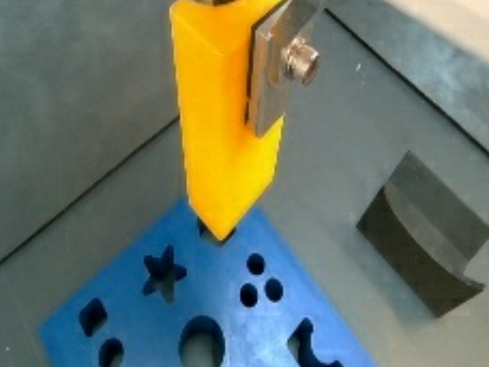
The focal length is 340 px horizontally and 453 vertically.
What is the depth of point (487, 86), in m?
0.491
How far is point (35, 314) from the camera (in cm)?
36.0
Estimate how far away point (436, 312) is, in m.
0.387
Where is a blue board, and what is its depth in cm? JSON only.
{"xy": [286, 359], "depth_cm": 31.2}
